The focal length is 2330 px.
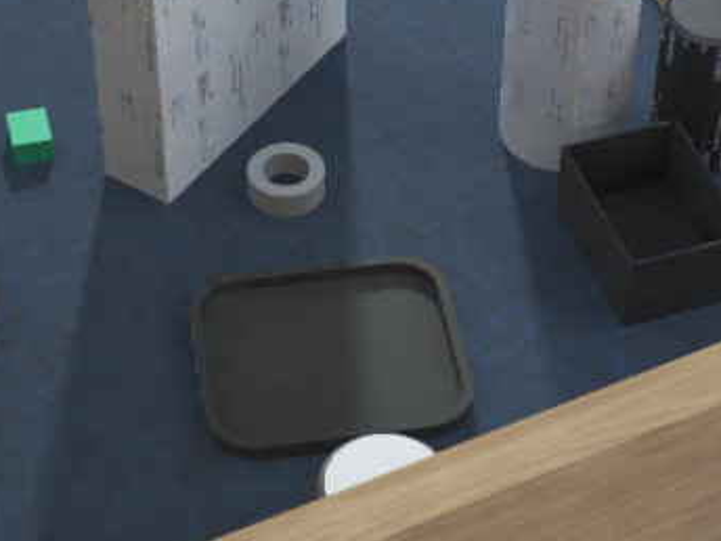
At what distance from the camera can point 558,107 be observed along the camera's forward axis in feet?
5.06

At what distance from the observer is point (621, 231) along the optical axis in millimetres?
1539

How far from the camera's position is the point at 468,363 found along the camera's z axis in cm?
144.4

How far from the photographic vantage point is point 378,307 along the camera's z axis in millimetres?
1490

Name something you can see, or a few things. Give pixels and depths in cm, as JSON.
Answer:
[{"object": "bin", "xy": [650, 221], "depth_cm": 154.6}, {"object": "block", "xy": [30, 137], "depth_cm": 157.6}]

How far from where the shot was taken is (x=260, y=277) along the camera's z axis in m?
1.49

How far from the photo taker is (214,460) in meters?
1.41

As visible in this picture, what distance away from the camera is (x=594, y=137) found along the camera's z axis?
1.56 m
